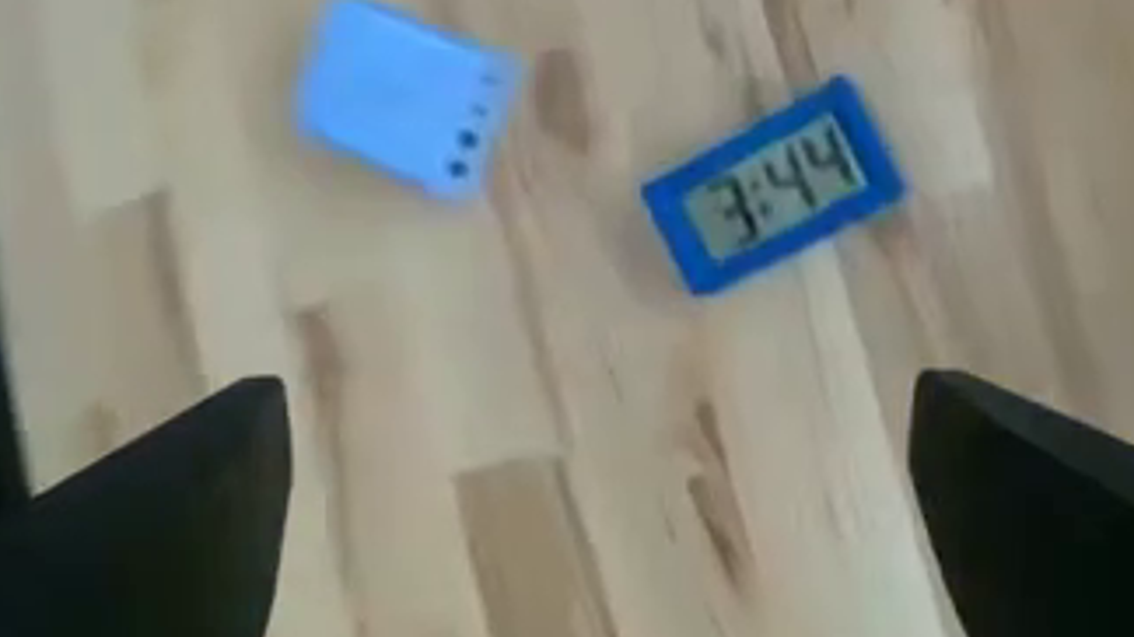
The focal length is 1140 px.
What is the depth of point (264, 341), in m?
0.386
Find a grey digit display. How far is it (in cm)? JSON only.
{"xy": [799, 173], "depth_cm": 29.8}
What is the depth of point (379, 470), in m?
0.365
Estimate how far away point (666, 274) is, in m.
0.325
